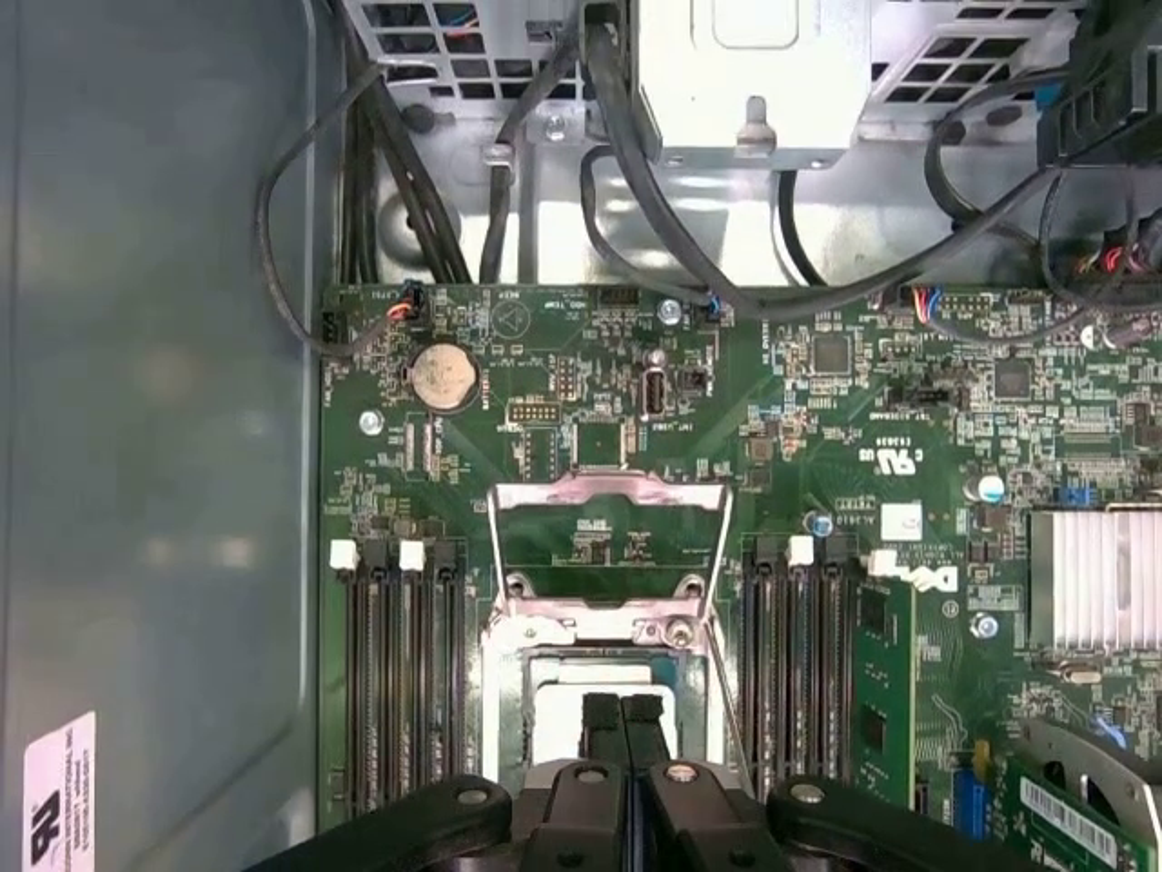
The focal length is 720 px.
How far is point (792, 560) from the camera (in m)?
0.210
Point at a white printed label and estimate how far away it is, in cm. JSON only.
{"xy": [62, 758], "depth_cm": 11.7}
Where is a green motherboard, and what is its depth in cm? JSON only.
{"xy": [885, 455], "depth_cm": 22.8}
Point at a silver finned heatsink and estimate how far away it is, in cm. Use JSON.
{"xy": [1095, 562], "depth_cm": 21.5}
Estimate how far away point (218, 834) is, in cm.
17.1
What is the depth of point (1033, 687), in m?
0.226
